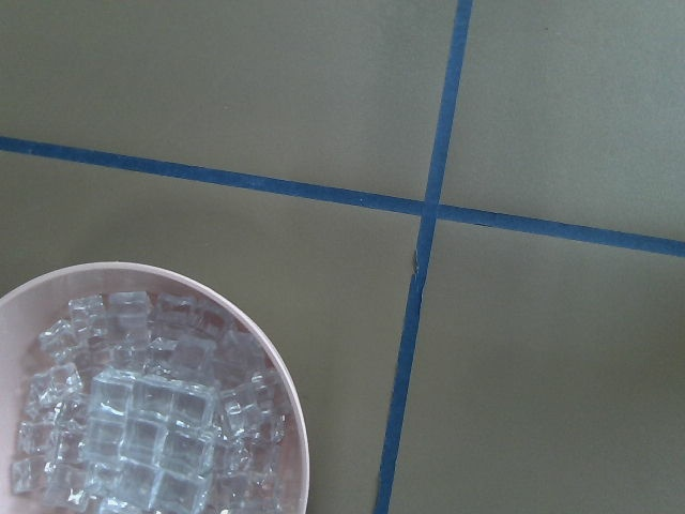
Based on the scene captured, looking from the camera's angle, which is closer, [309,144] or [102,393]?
[102,393]

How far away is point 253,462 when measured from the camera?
29.4 centimetres

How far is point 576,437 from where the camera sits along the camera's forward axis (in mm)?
326

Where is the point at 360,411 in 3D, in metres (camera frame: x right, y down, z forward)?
(0.011, 0.106, 0.335)

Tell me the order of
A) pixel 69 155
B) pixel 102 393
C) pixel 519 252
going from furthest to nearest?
pixel 69 155 > pixel 519 252 > pixel 102 393

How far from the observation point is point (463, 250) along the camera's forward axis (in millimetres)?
335

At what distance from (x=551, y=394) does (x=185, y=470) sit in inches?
9.24

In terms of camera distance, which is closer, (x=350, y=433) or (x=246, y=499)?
(x=246, y=499)

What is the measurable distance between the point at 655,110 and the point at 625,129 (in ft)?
0.08

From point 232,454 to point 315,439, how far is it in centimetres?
6.6

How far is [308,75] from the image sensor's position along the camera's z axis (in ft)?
1.14

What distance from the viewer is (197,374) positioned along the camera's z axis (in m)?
0.29

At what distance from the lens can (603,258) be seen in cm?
32.9

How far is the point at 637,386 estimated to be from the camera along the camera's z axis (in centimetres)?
32.5

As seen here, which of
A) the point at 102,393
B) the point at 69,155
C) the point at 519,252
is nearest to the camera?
the point at 102,393

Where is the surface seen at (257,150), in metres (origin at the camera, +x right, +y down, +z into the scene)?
(-0.061, -0.074, 0.347)

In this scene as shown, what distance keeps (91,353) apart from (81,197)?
0.397ft

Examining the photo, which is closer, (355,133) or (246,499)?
(246,499)

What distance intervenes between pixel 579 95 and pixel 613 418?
216 mm

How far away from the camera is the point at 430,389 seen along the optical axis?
333mm

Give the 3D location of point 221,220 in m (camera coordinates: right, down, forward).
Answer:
(-0.086, -0.025, 0.347)

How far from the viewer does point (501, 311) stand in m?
0.33

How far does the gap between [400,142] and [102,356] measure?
0.23 metres
